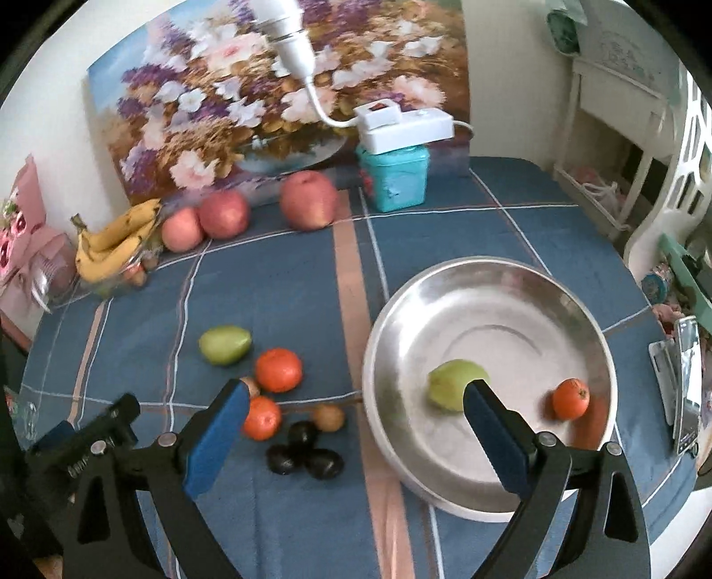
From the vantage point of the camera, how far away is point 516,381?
0.21 metres

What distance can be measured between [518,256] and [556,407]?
0.616 feet

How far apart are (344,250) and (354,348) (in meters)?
0.12

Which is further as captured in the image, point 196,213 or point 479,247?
point 196,213

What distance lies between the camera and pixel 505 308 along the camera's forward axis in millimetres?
249

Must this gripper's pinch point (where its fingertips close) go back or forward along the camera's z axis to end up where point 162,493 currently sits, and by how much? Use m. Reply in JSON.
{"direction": "back", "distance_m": 0.087}

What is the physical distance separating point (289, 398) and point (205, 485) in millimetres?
164

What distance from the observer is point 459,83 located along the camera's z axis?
282 millimetres

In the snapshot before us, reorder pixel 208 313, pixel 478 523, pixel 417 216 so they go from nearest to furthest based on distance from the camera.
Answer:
1. pixel 478 523
2. pixel 208 313
3. pixel 417 216

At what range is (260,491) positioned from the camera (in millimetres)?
177

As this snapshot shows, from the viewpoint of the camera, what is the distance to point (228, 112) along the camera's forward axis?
11.30 inches

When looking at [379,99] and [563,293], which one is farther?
[379,99]

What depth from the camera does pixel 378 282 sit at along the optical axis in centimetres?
27.8

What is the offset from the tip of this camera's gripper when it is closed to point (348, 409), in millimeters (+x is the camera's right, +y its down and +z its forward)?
(-6, 49, 83)

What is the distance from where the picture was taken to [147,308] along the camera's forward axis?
11.99 inches

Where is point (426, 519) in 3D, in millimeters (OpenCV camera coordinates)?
(54, 161, 154)

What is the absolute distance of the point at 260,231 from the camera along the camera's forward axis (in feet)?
1.18

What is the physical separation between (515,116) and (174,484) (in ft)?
2.08

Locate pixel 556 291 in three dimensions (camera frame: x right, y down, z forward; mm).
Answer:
(205, -15, 221)

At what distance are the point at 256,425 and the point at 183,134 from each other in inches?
16.15

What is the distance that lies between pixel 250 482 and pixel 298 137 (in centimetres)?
42.1

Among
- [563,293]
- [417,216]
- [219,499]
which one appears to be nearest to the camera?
[219,499]

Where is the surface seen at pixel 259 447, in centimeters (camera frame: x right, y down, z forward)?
(-8.1, 12.1, 19.9)

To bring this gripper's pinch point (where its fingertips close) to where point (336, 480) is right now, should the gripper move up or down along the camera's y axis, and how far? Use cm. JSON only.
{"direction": "down", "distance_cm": 9.9}

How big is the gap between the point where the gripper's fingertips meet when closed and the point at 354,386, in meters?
0.10

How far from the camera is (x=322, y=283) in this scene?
0.29m

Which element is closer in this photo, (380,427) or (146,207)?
(380,427)
